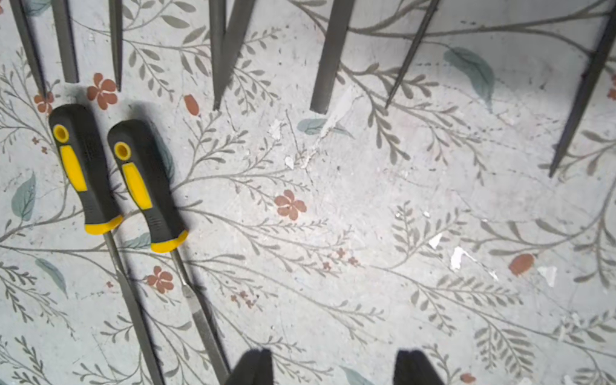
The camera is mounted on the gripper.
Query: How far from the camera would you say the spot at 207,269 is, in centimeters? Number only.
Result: 22.0
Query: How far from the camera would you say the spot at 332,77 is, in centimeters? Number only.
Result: 16.4
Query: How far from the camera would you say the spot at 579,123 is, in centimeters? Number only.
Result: 14.3
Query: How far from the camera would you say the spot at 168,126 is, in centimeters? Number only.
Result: 19.8
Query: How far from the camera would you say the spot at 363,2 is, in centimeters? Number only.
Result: 15.2
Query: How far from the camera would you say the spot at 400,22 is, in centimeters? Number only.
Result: 15.0
